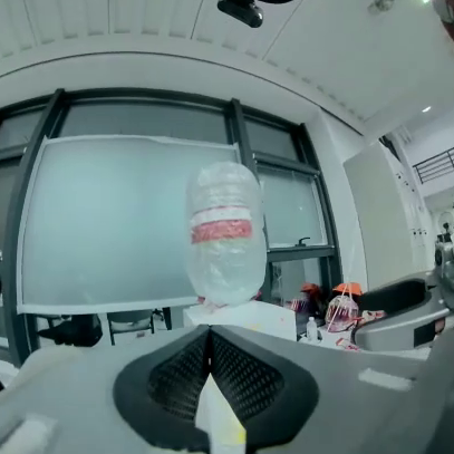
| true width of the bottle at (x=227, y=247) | 0.245 meters |
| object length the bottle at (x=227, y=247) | 0.431 meters |
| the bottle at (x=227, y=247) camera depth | 0.470 meters |
